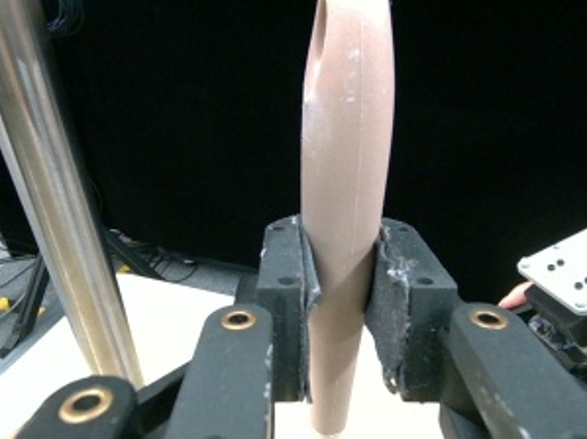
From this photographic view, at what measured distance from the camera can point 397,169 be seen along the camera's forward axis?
3.624 feet

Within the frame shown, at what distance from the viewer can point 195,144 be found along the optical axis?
119.7cm

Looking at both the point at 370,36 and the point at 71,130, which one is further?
the point at 71,130

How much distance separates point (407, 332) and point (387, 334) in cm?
1.1

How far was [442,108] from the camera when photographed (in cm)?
100.0

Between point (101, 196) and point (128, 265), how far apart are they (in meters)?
0.25

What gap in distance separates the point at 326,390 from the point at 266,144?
1034 millimetres

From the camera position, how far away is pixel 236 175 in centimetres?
121.4

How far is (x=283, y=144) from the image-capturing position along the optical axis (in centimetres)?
112.1

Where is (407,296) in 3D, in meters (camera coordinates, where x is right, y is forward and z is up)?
(0.021, 0.076, -0.014)

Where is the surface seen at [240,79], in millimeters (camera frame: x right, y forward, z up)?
(-131, 1063, 349)

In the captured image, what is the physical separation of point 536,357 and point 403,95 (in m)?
1.03

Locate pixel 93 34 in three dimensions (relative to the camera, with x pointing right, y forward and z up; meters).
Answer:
(-0.516, 1.106, 0.479)

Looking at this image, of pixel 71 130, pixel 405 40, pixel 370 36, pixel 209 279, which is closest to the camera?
pixel 370 36

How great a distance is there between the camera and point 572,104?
0.92 meters

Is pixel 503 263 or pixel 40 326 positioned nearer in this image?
pixel 503 263

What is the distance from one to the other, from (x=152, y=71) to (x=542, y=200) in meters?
1.05

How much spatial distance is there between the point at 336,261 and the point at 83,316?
9.2 cm

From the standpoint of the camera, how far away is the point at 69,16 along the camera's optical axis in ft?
3.34

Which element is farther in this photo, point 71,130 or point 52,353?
point 52,353

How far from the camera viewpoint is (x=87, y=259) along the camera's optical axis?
0.13 meters

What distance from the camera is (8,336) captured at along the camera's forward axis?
1.30m

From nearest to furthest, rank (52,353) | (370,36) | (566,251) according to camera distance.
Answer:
(370,36) → (566,251) → (52,353)
